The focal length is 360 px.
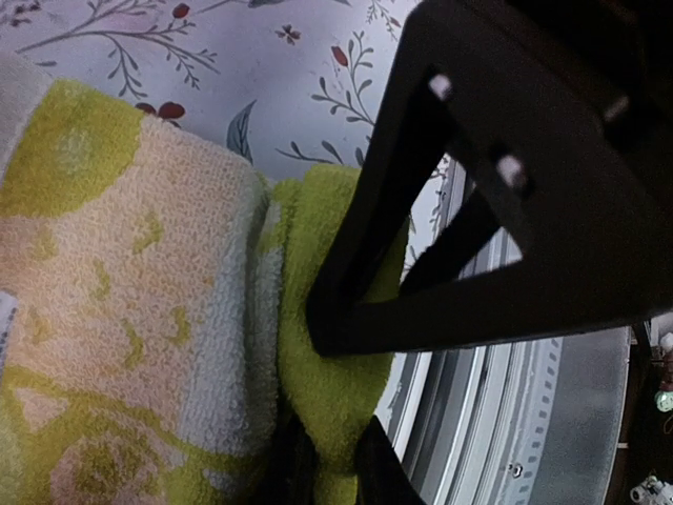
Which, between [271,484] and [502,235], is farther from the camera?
[502,235]

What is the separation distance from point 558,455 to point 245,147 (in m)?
0.33

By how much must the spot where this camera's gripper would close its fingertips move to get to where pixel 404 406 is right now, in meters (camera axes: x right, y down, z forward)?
(0.034, 0.025, 0.066)

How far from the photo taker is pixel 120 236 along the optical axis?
0.234 feet

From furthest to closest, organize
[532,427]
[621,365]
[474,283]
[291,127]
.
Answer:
[621,365], [532,427], [291,127], [474,283]

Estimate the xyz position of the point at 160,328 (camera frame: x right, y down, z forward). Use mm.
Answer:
(-40, 19, 74)

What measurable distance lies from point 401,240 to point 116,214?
68 millimetres

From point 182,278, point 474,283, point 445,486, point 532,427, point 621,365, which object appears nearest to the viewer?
point 474,283

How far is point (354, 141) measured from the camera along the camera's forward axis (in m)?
0.14

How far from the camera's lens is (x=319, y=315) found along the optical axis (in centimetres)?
8.5

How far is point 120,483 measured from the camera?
0.208ft

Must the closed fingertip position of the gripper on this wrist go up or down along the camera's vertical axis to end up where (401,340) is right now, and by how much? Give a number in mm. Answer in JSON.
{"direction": "up", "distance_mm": 33}

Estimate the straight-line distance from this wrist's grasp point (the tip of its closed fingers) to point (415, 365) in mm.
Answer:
85

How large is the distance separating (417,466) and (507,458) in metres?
0.07

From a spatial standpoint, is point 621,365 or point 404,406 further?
point 621,365

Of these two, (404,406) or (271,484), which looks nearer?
(271,484)

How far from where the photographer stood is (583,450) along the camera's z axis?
277mm

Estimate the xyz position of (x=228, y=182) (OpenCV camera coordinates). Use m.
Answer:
(-0.026, -0.016, 0.086)

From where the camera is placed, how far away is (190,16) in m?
0.10

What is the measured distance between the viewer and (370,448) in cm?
7.2

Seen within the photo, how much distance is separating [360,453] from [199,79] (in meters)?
0.12

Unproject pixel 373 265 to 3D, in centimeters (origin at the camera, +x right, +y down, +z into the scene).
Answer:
(0.9, 0.4, 8.3)

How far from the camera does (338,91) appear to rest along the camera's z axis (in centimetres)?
13.8

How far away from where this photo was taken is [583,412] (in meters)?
0.27

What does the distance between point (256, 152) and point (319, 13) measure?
8.2 centimetres

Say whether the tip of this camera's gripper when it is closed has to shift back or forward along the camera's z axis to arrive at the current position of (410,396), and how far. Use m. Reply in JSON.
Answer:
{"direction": "forward", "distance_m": 0.069}

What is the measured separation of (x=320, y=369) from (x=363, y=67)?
0.430 ft
